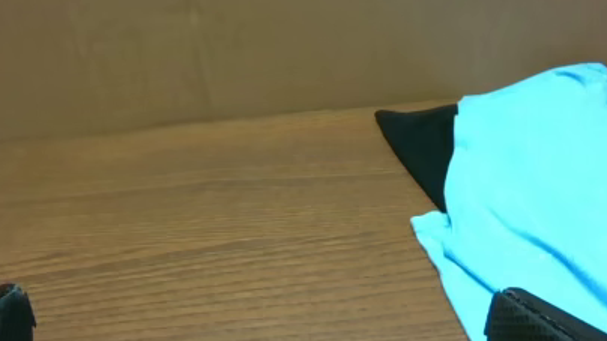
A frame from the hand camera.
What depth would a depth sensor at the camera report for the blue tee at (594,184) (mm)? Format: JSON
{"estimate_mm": 421}
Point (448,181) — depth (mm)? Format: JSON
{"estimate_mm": 455}
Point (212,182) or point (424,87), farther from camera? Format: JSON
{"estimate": "point (424,87)"}
